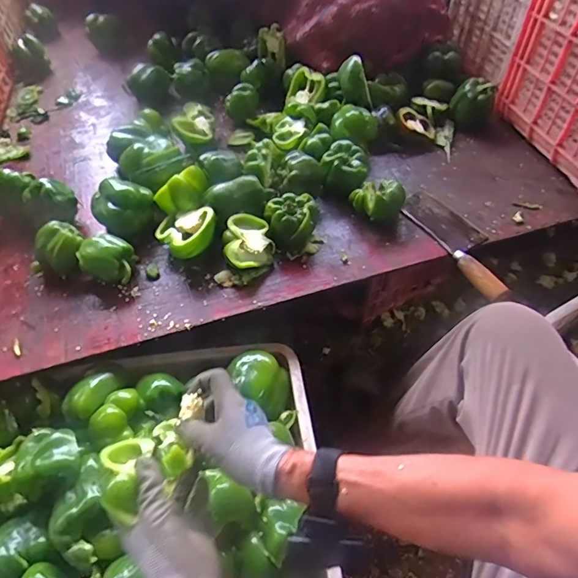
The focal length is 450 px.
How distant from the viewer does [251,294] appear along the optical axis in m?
0.711

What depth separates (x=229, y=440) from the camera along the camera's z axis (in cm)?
43.9

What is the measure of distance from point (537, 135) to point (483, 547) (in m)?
0.808

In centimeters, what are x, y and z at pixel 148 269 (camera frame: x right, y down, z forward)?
(-22.8, -3.2, 73.3)

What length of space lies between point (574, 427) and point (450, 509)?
225 mm

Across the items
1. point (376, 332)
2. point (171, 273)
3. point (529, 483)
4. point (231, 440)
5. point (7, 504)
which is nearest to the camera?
point (529, 483)

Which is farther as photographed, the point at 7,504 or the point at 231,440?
the point at 7,504

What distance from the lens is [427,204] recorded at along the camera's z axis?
82.9 centimetres

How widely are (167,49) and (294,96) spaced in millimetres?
370

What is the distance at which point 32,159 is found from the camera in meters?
0.934

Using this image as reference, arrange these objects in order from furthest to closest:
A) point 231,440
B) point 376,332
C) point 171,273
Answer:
1. point 376,332
2. point 171,273
3. point 231,440

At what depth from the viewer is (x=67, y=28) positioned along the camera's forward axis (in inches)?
52.93

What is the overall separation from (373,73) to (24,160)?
78.1 centimetres

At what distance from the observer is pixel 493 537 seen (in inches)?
13.93

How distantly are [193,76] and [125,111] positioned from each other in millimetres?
176

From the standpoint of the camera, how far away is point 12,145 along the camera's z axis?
0.958m

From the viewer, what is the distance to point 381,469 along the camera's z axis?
403mm

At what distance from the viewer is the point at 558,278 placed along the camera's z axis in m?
1.132

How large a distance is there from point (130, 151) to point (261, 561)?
682 millimetres

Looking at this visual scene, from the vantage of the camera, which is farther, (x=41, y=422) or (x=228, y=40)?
(x=228, y=40)

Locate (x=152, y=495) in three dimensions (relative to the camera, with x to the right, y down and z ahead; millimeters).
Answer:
(-122, 184, 403)

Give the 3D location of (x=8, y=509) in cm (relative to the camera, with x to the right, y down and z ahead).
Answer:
(-35.8, 28.2, 57.7)
